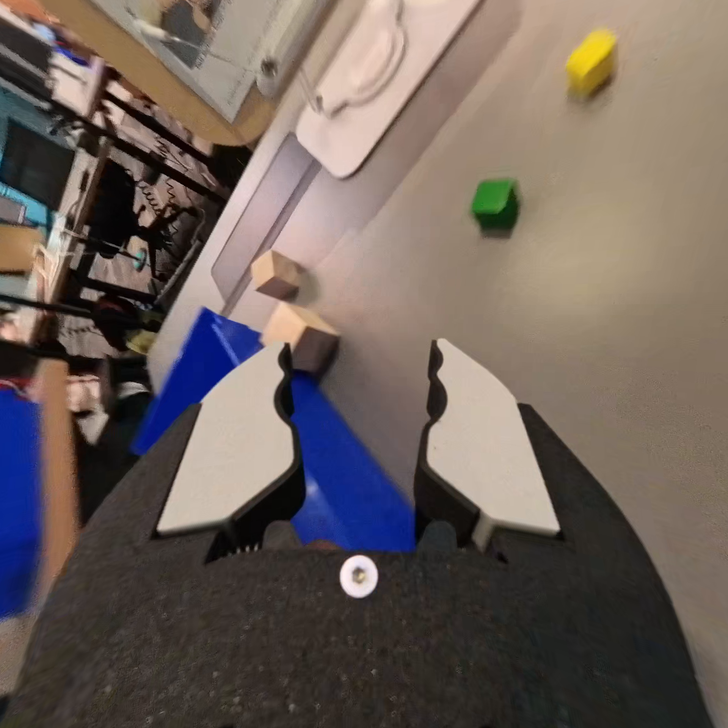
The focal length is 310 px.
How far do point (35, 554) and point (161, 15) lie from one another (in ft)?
2.01

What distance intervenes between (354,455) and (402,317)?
13.3 centimetres

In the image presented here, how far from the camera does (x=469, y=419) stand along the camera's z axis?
85mm

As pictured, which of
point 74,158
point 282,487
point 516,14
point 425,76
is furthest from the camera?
point 74,158

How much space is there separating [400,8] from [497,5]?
0.13 meters

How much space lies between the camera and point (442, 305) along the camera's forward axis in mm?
265

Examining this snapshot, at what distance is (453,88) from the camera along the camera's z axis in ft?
0.95

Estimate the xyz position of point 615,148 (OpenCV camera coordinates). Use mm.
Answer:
(170, -146, 206)

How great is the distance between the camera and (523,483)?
0.07 meters

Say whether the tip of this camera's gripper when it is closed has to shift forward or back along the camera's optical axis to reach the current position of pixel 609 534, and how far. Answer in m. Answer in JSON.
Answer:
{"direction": "back", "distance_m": 0.085}

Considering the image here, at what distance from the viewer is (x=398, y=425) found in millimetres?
275

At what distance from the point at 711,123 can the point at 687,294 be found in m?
0.10

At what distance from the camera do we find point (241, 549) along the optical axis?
6.5 cm

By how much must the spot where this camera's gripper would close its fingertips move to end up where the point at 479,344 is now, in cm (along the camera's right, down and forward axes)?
(9.3, -0.6, 9.9)

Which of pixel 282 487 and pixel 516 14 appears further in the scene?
pixel 516 14

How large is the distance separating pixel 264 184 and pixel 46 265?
8.320 ft

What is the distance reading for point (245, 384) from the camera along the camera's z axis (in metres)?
0.10

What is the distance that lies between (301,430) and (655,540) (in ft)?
0.75

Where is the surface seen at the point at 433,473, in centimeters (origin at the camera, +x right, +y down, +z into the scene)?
(1.6, 2.5, 7.0)

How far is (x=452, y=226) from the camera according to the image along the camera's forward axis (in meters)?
0.27

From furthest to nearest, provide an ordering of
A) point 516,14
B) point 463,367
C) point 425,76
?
point 425,76, point 516,14, point 463,367

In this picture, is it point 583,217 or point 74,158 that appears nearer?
point 583,217

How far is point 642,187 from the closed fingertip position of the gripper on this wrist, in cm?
21.2

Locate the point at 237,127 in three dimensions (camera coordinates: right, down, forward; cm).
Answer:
(-10.8, -20.2, 26.1)

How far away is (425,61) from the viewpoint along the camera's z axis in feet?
1.01

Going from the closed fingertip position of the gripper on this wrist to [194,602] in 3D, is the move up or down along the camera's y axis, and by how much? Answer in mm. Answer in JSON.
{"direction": "down", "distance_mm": 45}

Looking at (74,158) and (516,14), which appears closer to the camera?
(516,14)
